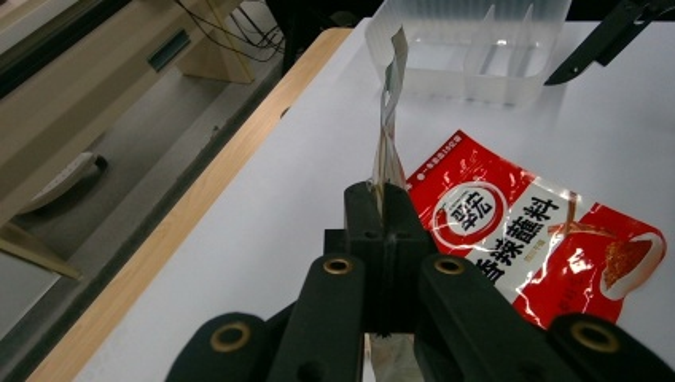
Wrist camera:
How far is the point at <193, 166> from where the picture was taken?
151.0 cm.
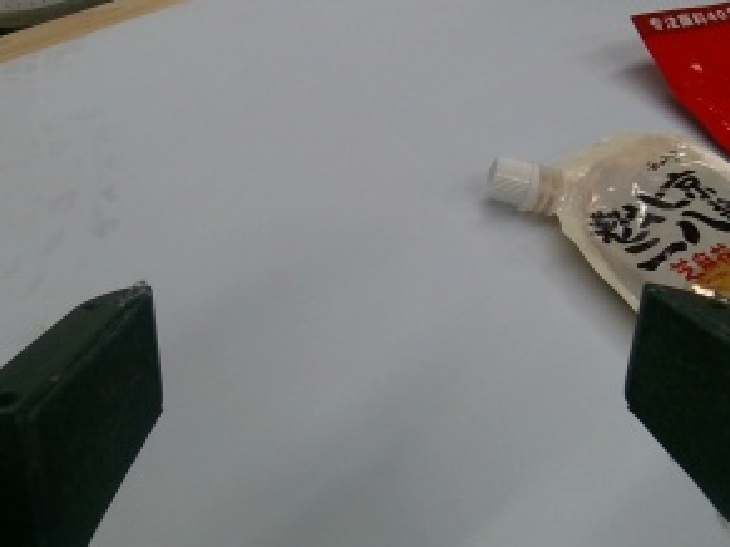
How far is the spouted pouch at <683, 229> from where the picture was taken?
20.3 cm.
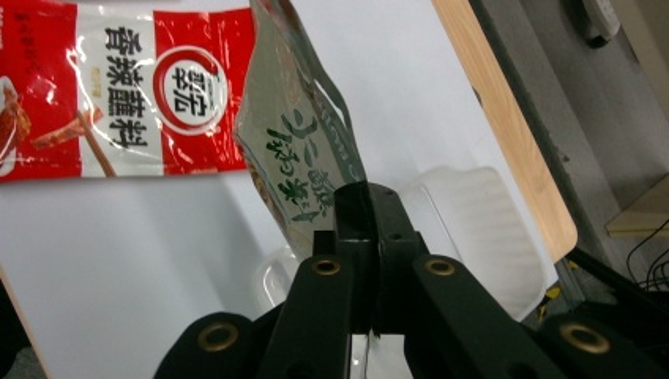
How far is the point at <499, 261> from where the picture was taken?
34.5 cm.
